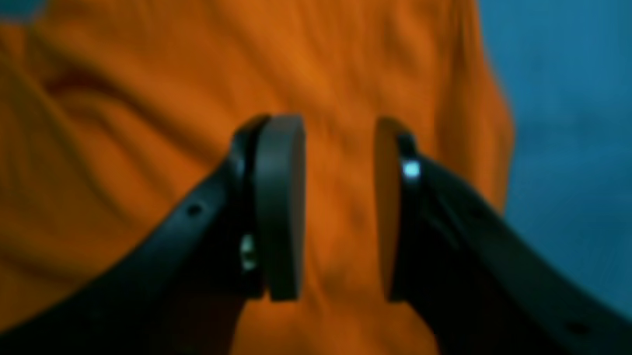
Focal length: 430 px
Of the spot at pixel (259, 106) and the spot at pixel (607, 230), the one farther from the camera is the spot at pixel (259, 106).
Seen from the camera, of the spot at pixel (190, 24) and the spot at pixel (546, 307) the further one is the spot at pixel (190, 24).
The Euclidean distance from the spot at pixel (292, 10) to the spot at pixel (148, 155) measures 138 mm.
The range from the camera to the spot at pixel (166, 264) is 69 mm.
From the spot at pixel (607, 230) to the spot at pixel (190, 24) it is 285 mm.
